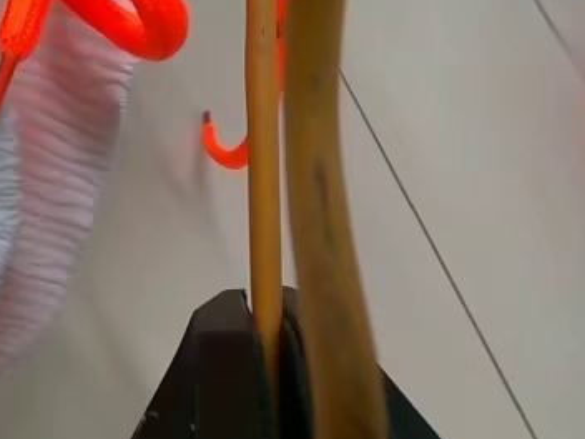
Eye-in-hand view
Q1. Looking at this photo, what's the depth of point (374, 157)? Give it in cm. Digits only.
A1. 28.4

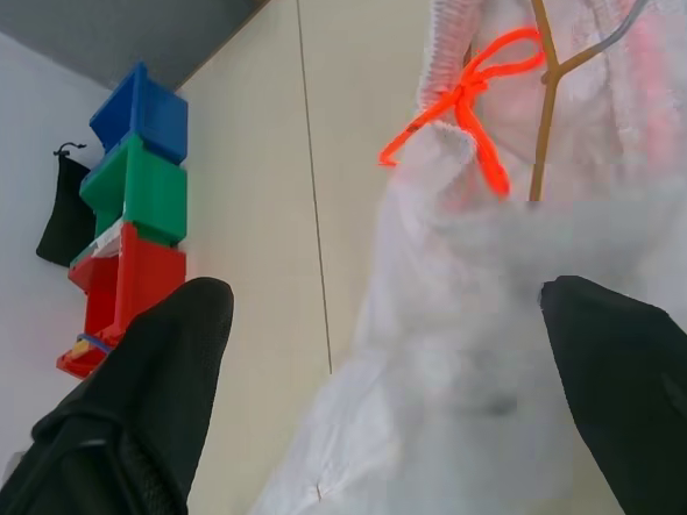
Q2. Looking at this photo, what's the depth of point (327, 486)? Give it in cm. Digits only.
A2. 24.7

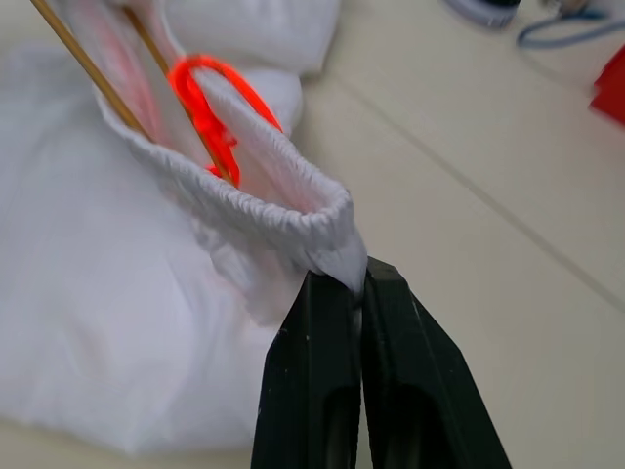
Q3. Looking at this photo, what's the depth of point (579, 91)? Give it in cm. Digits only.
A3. 39.5

